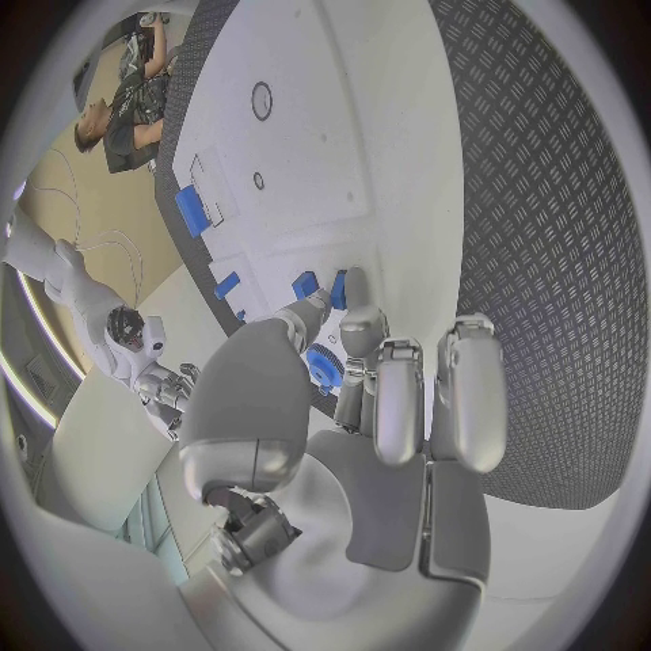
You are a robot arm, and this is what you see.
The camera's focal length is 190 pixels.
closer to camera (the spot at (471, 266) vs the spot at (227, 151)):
spot at (471, 266)
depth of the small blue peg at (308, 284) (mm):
144
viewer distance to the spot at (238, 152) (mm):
124
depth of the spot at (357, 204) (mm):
98
